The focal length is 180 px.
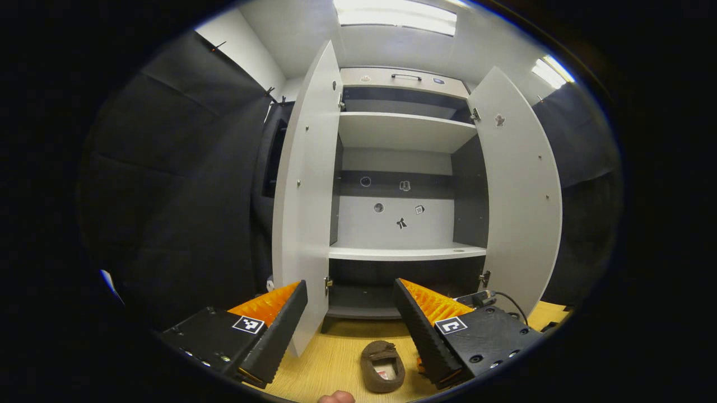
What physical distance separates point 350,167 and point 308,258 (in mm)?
580

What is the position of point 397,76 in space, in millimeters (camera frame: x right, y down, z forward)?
(181, -654, 603)

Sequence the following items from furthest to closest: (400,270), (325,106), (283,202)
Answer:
(400,270) > (325,106) > (283,202)

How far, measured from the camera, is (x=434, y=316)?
8.2cm

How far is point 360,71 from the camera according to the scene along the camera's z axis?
24.18 inches

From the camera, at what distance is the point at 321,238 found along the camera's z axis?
417 millimetres

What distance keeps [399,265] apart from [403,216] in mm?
249

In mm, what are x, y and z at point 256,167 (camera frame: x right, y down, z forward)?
(-618, -256, 950)

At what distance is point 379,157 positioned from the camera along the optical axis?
2.631 ft

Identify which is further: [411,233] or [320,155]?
[411,233]

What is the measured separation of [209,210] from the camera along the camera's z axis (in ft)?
2.33

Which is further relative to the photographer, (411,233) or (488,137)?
(411,233)

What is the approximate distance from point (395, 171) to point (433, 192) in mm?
207

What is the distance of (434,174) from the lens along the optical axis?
0.78 meters

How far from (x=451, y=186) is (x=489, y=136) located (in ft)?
1.19

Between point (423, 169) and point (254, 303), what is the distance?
2.740ft

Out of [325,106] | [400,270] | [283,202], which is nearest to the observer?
[283,202]

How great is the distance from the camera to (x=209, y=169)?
71.9cm

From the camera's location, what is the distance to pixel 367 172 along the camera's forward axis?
2.621 ft

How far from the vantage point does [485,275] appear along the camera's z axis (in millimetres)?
416

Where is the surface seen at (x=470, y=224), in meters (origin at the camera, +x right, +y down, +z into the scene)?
(0.442, 0.090, 0.599)

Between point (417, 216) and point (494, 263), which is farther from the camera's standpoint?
point (417, 216)

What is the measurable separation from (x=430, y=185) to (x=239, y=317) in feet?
2.75
